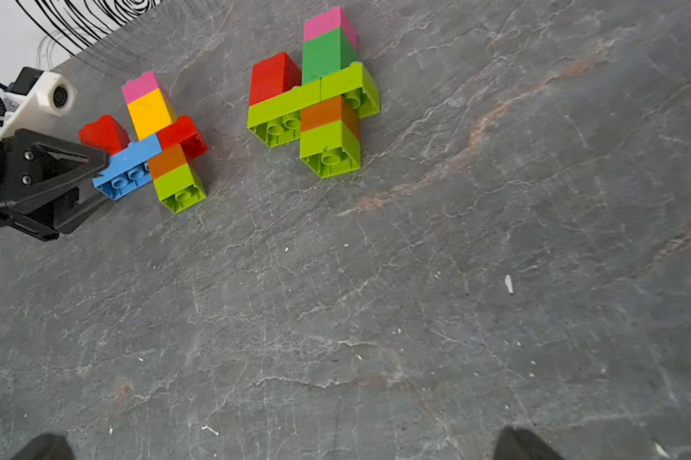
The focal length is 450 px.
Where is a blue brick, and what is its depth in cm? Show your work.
Pixel: (128, 174)
Endpoints: (99, 189), (161, 149)
Span in pixels = √((161 − 99)² + (189 − 149)²) = 74 px
Real span ≈ 6.9 cm
Distance = focal length × real span ÷ span in pixels = 450 × 6.9 ÷ 74 = 42.0 cm
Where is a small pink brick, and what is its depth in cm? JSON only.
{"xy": [329, 21], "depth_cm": 33.7}
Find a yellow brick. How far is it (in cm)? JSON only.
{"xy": [150, 107], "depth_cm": 41.7}
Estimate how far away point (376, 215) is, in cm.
29.2
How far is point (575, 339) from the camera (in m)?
0.210
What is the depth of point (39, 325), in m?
0.461
